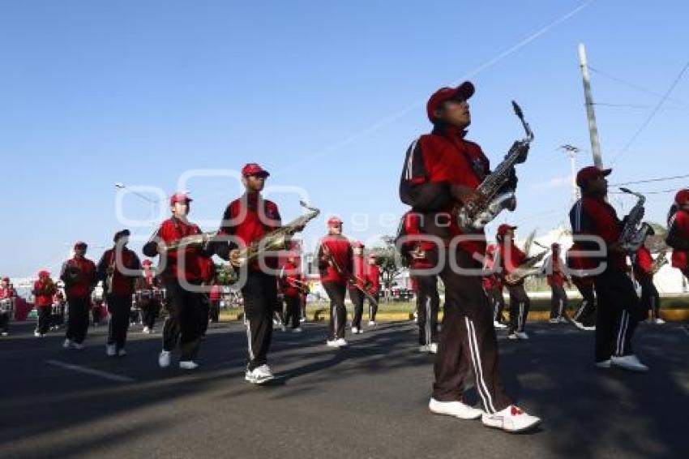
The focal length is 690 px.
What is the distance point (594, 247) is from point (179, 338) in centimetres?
501

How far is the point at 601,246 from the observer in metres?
6.54

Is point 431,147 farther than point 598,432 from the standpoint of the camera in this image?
Yes

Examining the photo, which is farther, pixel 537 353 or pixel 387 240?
pixel 537 353

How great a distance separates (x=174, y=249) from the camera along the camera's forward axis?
799 cm

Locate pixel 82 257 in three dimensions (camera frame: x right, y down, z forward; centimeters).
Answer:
(-482, 51, 1260)

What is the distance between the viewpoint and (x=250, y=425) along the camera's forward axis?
441 centimetres

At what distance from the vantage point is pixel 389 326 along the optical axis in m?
17.0

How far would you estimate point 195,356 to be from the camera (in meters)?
8.05

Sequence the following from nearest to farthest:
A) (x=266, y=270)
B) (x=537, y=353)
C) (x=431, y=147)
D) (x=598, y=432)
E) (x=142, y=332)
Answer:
(x=598, y=432) → (x=431, y=147) → (x=266, y=270) → (x=537, y=353) → (x=142, y=332)

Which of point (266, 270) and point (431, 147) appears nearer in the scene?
point (431, 147)

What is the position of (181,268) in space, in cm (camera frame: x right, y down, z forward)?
(-192, 46, 812)

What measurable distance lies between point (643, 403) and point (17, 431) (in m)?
4.17

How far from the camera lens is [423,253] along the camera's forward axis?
16.2ft

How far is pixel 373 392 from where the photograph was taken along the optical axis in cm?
564

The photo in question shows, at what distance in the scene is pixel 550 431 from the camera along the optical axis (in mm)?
3971

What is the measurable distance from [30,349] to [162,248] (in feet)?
18.9

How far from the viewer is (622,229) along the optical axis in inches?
262

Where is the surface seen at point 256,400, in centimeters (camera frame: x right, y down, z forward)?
(-69, 135, 542)

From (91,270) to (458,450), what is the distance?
10.3 metres

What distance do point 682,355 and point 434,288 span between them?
10.4ft

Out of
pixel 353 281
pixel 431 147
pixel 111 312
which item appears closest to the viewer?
pixel 431 147

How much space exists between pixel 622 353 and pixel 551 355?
1.61 meters
